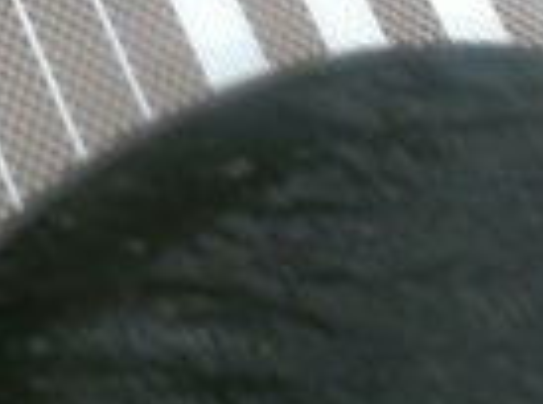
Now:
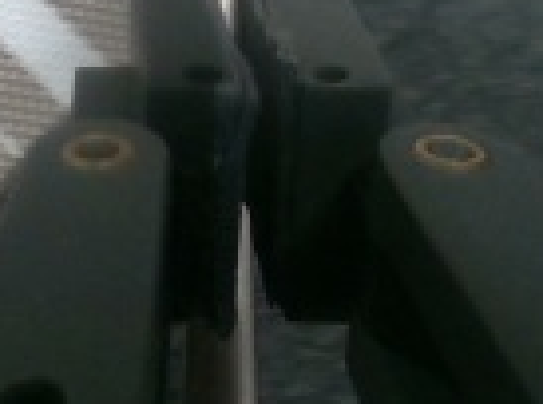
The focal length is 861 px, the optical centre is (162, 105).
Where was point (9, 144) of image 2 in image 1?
[146, 112]
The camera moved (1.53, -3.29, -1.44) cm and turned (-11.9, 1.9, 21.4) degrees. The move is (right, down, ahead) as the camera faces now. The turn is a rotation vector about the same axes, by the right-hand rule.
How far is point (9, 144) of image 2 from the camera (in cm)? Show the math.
In image 1: (146, 112)
Lens distortion: small
With the camera's turn undone = (146, 112) rotated by (11.9, -1.9, -21.4) degrees = (88, -54)
Disparity in y = -54 - 144 = -198 px
Pixels from centre = -54 - 105 = -159 px
Depth = (focal length · move down - pixels from centre · move ahead) / disparity = (861 · (-3.29) - (-159) · (-1.44)) / (-198) = (-2832.69 - 228.96) / (-198) = -3061.65 / (-198) = 15.5 cm
